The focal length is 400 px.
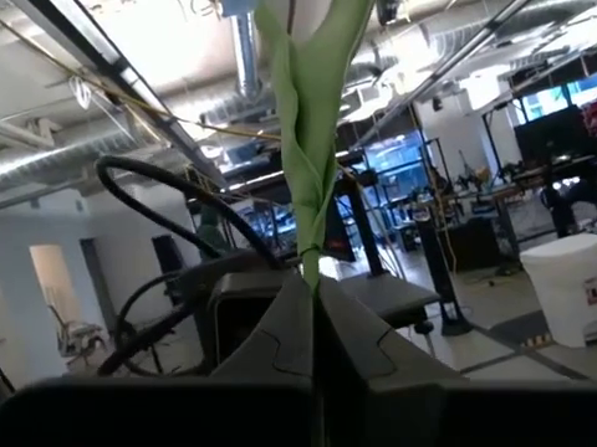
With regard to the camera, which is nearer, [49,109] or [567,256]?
[567,256]

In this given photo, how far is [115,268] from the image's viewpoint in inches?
204.41

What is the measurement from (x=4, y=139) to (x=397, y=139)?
4.57 meters

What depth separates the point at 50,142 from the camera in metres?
4.27

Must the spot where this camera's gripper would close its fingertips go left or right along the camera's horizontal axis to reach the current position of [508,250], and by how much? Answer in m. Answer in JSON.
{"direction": "right", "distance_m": 2.375}

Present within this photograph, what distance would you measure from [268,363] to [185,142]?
504.1 centimetres

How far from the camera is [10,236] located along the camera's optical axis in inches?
185.69

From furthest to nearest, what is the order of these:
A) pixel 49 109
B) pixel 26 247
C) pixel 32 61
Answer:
pixel 26 247 → pixel 49 109 → pixel 32 61

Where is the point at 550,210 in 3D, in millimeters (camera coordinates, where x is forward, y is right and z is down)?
(4489, 2702, -140)

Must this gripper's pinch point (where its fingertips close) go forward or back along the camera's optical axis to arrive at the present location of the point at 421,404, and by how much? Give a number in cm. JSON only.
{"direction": "back", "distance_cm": 6.4}

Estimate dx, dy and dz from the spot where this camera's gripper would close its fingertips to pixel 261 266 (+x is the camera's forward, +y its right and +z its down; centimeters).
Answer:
(13.7, -2.7, 0.7)

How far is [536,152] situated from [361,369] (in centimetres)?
506.4

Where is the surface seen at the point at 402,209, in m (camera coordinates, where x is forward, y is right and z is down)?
(5.303, 1.329, -0.183)

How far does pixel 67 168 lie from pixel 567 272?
16.970 ft

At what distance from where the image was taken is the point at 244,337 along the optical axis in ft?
0.61

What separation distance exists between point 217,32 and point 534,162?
351.6cm

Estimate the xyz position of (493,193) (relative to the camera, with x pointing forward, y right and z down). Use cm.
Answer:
(483.2, 225.7, -35.4)

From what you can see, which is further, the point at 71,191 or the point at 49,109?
the point at 71,191

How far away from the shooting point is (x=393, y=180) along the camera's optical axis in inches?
213.91

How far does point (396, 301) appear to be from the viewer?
44.18 inches

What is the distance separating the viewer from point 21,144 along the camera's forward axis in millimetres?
4050

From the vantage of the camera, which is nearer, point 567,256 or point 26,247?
point 567,256

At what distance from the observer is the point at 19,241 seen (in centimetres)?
476.5

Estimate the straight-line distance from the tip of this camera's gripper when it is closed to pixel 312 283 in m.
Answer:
0.006

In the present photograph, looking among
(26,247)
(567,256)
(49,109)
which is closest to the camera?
(567,256)

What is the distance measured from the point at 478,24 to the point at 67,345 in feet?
20.50

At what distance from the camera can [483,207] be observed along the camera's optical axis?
16.160 ft
